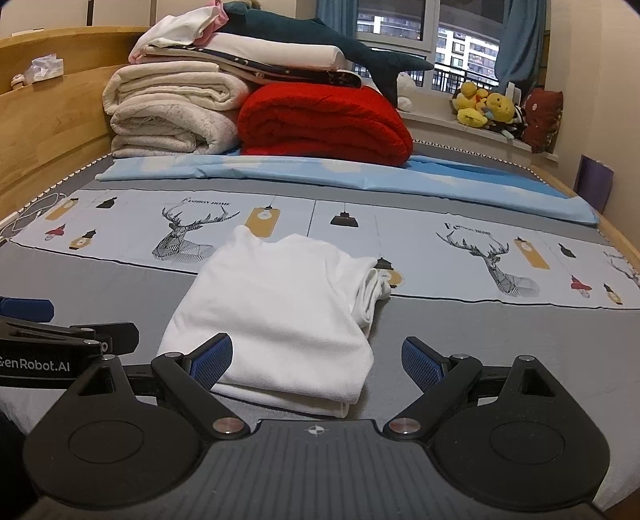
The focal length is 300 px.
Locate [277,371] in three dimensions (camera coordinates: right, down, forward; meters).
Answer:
(-0.040, 0.103, 0.285)

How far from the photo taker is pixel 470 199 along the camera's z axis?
0.79 metres

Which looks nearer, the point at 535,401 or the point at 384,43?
the point at 535,401

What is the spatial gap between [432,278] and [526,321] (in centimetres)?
18.5

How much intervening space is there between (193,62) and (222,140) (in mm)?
342

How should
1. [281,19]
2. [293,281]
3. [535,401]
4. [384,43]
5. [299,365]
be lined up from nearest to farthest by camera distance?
[535,401] < [299,365] < [293,281] < [281,19] < [384,43]

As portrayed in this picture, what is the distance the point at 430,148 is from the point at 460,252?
906 millimetres

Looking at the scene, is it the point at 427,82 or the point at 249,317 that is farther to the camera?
the point at 427,82

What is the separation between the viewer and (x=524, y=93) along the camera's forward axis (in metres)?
1.42

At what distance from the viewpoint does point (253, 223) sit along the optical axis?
1.990 ft

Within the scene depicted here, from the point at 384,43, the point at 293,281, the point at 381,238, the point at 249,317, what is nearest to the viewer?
the point at 249,317

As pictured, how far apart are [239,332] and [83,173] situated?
3.489ft

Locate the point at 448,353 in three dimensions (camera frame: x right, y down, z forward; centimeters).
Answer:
(17.2, 11.1, 35.7)

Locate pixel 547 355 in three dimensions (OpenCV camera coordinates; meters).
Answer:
(0.350, 0.132, 0.344)

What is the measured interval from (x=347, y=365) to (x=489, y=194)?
2.649 ft

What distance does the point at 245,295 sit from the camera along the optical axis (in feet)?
1.16

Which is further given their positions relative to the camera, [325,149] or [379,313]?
[325,149]

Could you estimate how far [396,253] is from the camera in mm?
549

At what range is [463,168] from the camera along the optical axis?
1059 mm

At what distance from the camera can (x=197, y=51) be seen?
2.660 ft

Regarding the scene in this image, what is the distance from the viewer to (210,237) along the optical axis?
553mm

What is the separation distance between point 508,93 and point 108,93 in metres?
2.23

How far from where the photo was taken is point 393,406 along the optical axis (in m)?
0.30
